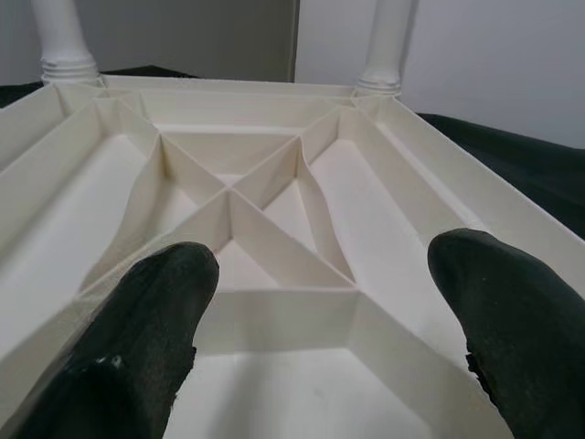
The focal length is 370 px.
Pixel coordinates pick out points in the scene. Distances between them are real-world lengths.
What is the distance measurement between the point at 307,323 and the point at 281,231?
48 millimetres

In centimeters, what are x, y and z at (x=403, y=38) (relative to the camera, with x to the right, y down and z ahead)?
(12.0, -18.8, 39.1)

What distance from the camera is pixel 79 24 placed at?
360mm

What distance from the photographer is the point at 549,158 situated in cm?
35.5

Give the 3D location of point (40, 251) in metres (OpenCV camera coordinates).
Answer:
(-0.132, 0.019, 0.193)

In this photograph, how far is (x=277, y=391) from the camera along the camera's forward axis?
14.8 cm

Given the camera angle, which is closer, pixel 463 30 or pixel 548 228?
pixel 548 228

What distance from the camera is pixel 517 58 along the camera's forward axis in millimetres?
367

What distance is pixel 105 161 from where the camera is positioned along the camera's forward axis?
29.7 centimetres

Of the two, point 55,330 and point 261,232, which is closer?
point 55,330

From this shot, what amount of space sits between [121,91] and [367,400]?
1.116ft

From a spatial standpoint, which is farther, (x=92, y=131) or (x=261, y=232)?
(x=92, y=131)

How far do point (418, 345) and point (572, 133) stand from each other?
35.0 cm

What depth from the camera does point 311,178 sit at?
26.6cm

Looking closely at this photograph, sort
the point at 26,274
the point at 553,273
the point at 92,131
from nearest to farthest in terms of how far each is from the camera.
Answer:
the point at 553,273
the point at 26,274
the point at 92,131

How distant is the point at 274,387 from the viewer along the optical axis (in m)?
0.149

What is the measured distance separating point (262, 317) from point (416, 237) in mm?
125

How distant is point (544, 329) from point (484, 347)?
18 millimetres

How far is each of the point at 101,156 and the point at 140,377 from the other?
0.944ft

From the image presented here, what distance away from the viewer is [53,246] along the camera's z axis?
19.7 centimetres

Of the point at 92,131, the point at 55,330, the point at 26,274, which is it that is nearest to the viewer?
the point at 55,330

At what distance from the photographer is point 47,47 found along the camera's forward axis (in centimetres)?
33.8

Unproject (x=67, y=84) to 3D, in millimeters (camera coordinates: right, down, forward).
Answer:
(-213, -124, 347)
